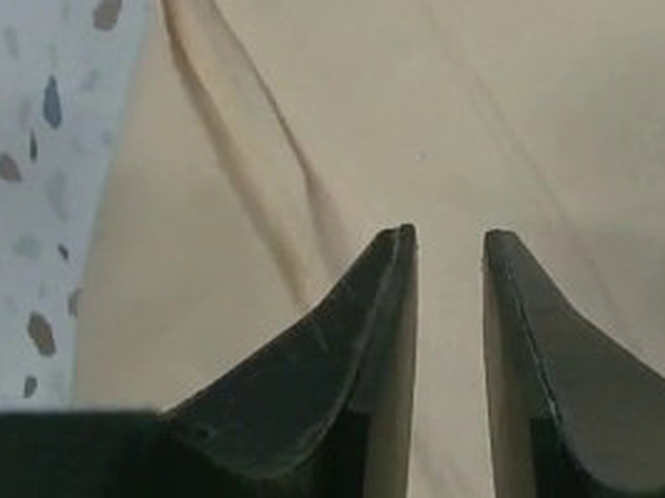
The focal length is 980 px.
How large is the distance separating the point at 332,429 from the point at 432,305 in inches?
5.66

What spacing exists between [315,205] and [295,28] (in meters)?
0.047

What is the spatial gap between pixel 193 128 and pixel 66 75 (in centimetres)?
15.9

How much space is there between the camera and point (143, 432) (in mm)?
37

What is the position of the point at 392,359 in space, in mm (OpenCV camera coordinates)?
(6, 11, 103)

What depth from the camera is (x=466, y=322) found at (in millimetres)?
215

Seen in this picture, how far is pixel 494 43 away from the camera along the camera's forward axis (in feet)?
0.697

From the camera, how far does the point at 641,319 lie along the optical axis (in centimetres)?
19.1

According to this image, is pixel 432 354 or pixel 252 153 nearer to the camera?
pixel 432 354

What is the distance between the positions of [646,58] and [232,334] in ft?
0.430

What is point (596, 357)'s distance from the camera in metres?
0.093

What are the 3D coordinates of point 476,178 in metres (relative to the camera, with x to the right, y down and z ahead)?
(0.032, -0.016, 0.213)

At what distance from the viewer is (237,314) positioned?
262 mm

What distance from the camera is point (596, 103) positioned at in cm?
19.5

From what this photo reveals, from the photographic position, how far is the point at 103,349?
304mm

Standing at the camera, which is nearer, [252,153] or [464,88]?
[464,88]

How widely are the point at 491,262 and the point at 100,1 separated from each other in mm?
303

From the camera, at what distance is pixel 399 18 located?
0.230 meters

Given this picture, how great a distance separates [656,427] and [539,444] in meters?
0.011

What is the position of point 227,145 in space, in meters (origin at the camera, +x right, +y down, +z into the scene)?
(-0.027, -0.028, 0.263)

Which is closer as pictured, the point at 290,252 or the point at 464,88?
the point at 464,88
